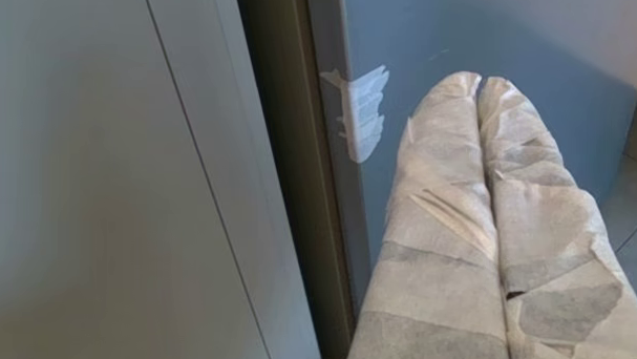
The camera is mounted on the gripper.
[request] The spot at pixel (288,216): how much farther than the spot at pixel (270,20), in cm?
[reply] about 22.4 centimetres
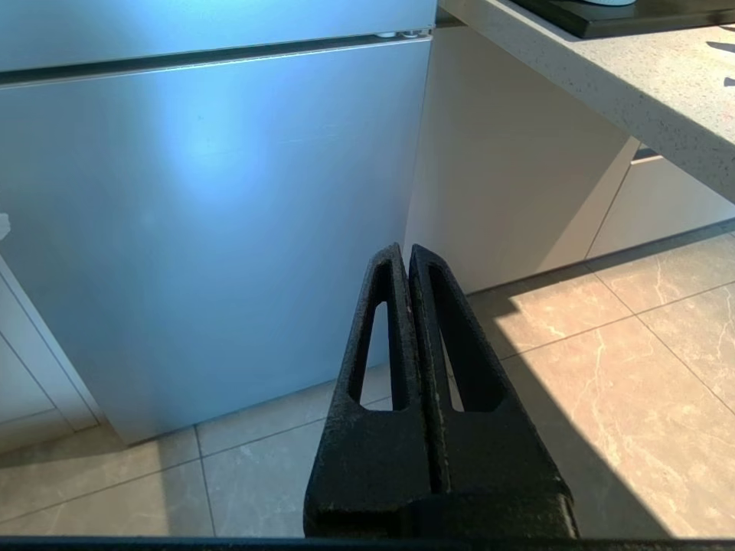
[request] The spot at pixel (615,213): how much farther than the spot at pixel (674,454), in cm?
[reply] about 17.9 centimetres
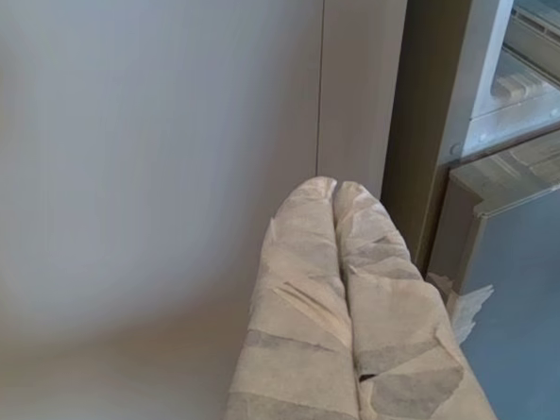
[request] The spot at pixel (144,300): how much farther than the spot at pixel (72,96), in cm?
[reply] about 13.6 centimetres
